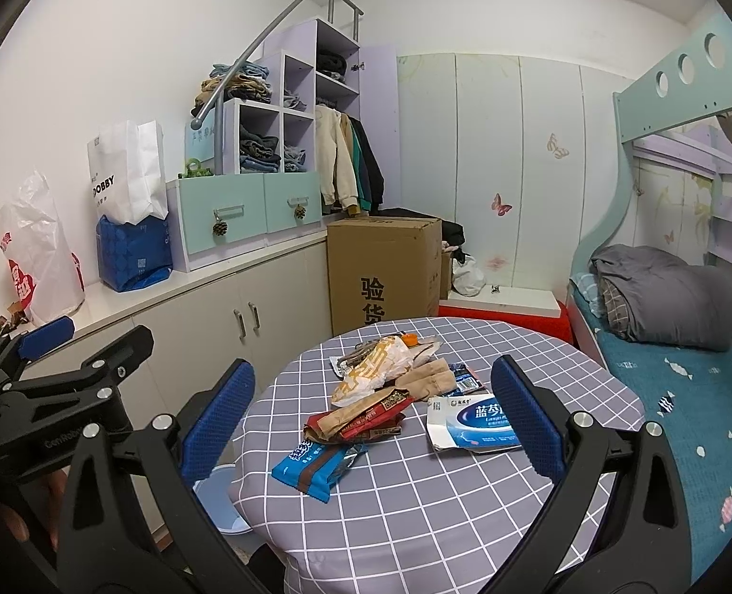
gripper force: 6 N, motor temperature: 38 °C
Q: Depth of the blue snack wrapper near 315,466 from the viewer (centimetres)?
A: About 26.9 centimeters.
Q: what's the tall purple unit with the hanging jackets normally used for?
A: it's used for storing clothes.
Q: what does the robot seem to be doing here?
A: clearing rubbish off a table
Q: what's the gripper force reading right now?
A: 6 N
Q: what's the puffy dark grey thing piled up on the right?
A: a blanket or duvet
